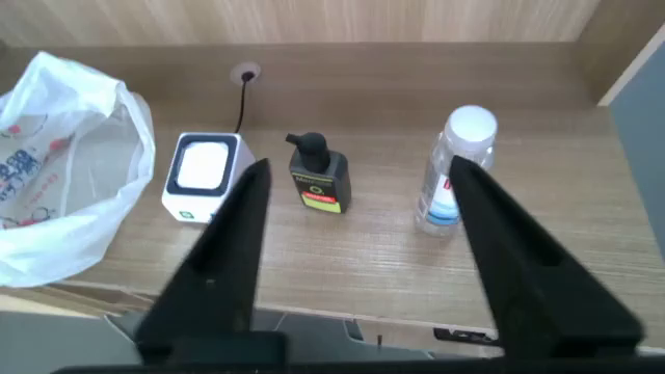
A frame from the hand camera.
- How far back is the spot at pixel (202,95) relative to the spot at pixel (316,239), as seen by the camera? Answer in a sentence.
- The gap is 15.8 centimetres.
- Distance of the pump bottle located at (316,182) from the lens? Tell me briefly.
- 40.2 centimetres, roughly.
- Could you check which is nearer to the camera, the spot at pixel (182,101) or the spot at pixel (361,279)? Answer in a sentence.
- The spot at pixel (361,279) is the nearer one.
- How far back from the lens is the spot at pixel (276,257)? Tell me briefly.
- 45.9 centimetres, roughly.
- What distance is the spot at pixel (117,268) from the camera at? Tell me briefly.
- Roughly 46.7 centimetres.
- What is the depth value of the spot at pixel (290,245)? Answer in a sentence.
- The camera is 46.5 centimetres from the spot at pixel (290,245).
